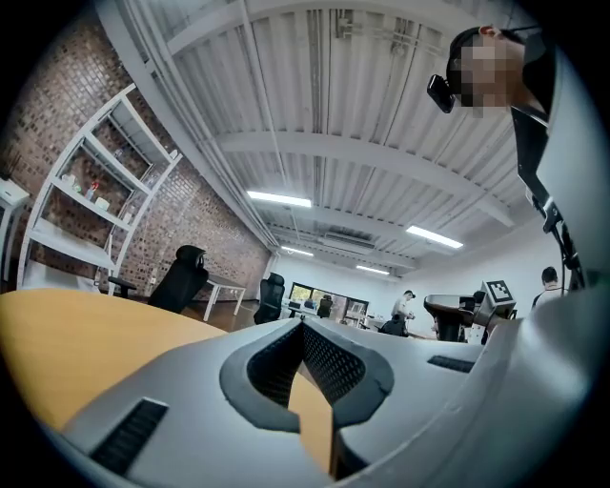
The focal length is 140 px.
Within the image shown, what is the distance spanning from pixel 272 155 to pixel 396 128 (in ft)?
6.044

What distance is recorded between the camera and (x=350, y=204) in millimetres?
2774

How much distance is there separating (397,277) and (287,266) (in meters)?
4.209

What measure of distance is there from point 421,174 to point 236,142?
2.506 m

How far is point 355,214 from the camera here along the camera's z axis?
9.822 feet

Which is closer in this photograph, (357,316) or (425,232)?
(425,232)

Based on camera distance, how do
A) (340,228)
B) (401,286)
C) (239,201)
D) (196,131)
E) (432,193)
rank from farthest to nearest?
(401,286), (340,228), (239,201), (432,193), (196,131)

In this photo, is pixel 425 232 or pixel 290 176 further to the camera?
pixel 290 176

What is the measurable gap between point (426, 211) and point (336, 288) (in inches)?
150.62

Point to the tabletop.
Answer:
(57, 343)

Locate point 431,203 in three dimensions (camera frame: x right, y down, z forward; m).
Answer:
(2.178, -0.633, 1.953)

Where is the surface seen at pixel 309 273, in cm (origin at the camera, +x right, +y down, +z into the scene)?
(18.9, 123.1, 530.1)

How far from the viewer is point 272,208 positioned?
133.11 inches

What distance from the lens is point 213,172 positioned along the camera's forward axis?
2.317 m

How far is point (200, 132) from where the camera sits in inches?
57.81

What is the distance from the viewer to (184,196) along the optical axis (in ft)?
6.240

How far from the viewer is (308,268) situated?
17.525 feet

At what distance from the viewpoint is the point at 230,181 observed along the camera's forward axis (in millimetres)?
2407
